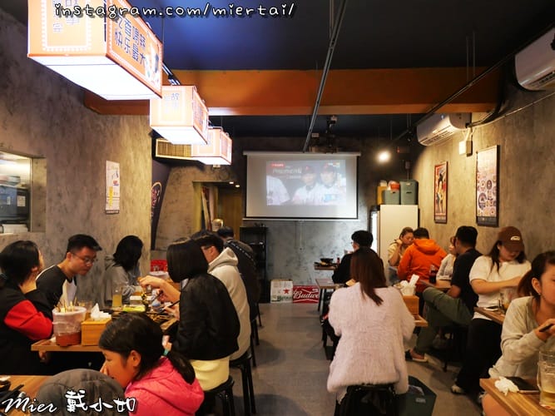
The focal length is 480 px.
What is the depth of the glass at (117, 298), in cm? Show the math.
Edge pixels: (117, 286), (117, 308)
Actual span ≈ 14.3 cm
Span in the image = 308 - 286 = 22 px
Depth = focal length · actual span / span in the image = 480 · 14.3 / 22 = 312.0 cm
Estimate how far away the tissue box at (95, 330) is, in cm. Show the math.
Edge pixels: (81, 324), (107, 324)
Actual span ≈ 12.7 cm
Span in the image = 107 - 81 = 26 px
Depth = focal length · actual span / span in the image = 480 · 12.7 / 26 = 234.5 cm
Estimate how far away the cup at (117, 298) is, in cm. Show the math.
Edge pixels: (117, 286), (117, 308)
Actual span ≈ 14.3 cm
Span in the image = 308 - 286 = 22 px
Depth = focal length · actual span / span in the image = 480 · 14.3 / 22 = 312.0 cm
